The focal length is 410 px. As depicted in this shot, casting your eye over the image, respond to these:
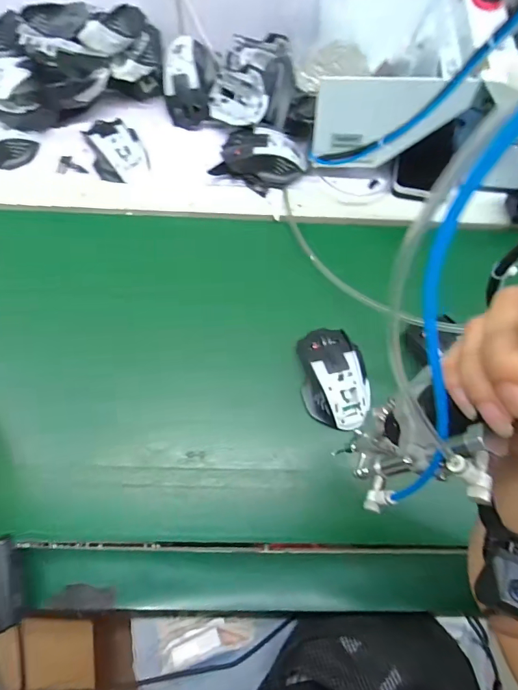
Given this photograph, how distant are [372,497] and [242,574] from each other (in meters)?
0.205

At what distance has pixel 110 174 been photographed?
0.573 m

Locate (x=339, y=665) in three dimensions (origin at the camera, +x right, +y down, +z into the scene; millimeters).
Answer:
(84, 334, 421)

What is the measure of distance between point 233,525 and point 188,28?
680 mm

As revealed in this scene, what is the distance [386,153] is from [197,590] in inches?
21.95

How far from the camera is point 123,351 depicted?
72.6cm

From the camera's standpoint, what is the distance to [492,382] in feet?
0.560

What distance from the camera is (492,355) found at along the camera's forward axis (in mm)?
167

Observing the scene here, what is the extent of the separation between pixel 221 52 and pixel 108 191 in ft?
0.856

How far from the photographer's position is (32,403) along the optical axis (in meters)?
0.663

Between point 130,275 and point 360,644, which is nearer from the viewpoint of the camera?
point 360,644

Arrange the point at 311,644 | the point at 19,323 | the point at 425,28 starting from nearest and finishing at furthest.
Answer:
1. the point at 311,644
2. the point at 425,28
3. the point at 19,323

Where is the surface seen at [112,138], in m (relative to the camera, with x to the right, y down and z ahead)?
(-0.199, -0.282, 0.572)

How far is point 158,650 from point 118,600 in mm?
180

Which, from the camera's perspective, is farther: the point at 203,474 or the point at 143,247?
the point at 143,247

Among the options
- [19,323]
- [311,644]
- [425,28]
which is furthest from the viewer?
[19,323]

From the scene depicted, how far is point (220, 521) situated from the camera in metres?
0.429

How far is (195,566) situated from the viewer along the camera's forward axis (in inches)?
15.76

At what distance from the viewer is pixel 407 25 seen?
559 millimetres

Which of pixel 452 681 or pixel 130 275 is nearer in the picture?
pixel 452 681

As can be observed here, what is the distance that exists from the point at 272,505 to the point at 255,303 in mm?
371

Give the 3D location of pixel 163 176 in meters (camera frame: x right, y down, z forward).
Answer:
(-0.132, -0.233, 0.576)

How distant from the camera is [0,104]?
0.556m
